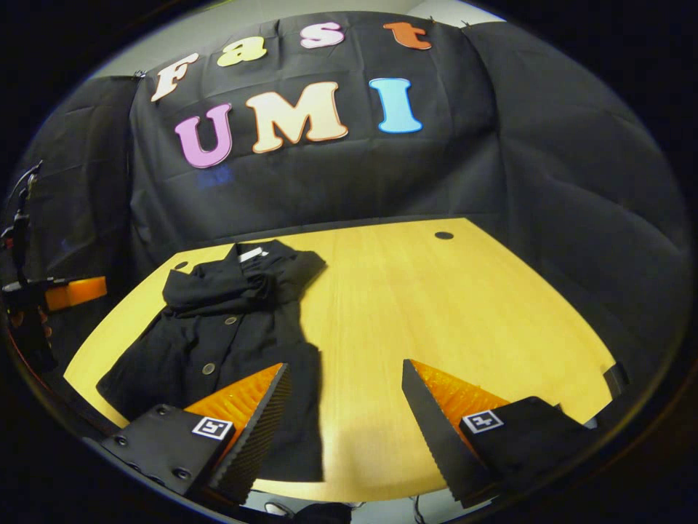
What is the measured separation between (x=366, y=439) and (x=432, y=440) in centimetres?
14.4

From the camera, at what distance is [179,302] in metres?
0.38

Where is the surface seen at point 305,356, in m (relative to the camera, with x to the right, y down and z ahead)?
(-0.054, 0.135, 0.278)

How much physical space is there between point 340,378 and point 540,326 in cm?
31.5

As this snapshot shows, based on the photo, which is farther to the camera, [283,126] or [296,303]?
[283,126]

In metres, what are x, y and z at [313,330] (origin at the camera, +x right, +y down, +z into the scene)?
(-0.052, 0.116, 0.344)

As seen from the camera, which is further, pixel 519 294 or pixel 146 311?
pixel 146 311

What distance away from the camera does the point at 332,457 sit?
15.5cm

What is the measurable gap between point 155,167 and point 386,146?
103.2cm

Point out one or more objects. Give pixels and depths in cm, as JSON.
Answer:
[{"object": "bare table", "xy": [446, 306], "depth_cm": 35.8}, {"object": "garment", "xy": [221, 321], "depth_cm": 37.0}]

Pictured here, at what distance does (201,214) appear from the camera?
0.89 meters

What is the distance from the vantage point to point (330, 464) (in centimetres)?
14.6

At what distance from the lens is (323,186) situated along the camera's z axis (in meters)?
0.88

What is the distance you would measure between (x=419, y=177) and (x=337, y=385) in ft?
2.87

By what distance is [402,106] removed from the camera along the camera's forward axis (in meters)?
0.73

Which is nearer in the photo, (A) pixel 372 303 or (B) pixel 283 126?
(A) pixel 372 303

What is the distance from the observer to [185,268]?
0.64 m

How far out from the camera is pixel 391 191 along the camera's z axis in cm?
89.6
